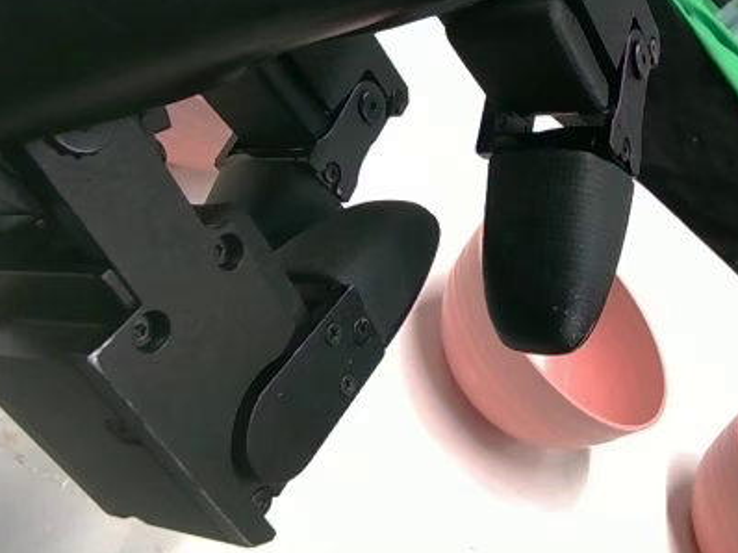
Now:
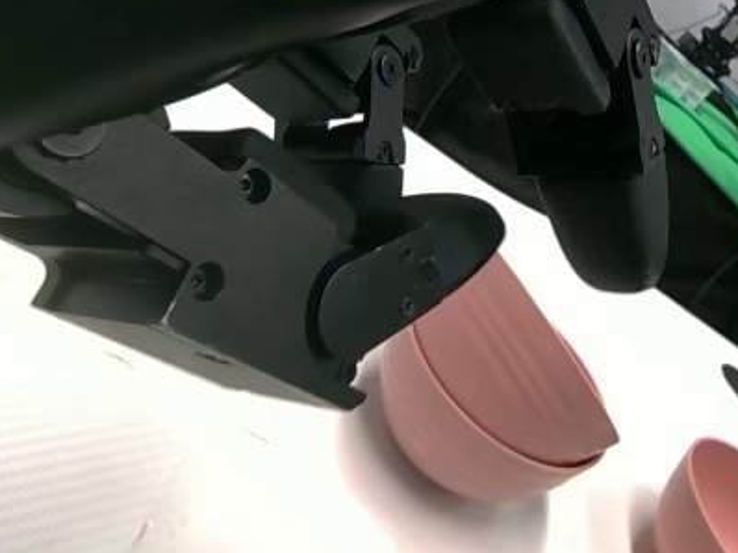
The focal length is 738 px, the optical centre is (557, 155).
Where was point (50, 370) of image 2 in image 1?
hidden
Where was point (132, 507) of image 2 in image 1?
hidden
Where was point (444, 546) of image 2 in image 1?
[489, 479]
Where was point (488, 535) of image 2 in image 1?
[532, 473]
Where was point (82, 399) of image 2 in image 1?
hidden
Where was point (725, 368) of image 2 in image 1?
out of view
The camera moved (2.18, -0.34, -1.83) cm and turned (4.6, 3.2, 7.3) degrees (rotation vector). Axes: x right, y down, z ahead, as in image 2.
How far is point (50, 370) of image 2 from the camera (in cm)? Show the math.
Match in image 1: hidden, so can't triangulate
Estimated depth ≈ 24.7 cm
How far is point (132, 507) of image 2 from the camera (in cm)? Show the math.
Match in image 1: hidden, so can't triangulate
Estimated depth ≈ 23.1 cm
